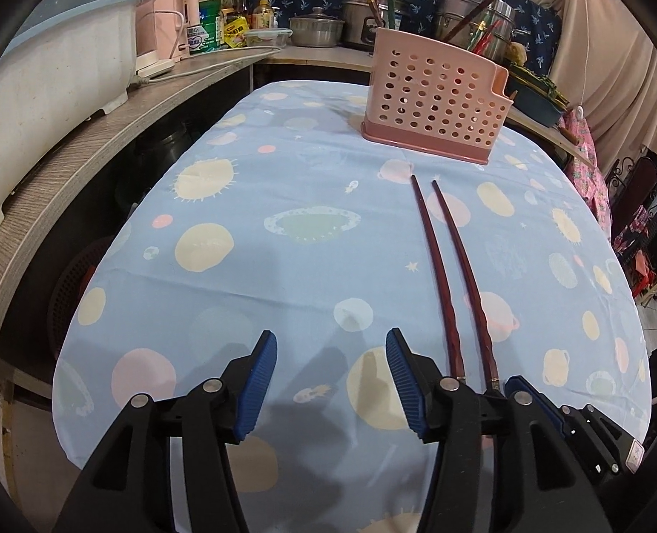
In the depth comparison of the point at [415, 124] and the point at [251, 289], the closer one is the point at [251, 289].
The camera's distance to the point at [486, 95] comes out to 22 cm.
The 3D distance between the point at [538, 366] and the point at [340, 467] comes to 16 cm.
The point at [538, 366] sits 14 cm from the camera.
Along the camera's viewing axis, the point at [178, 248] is 18 cm out.
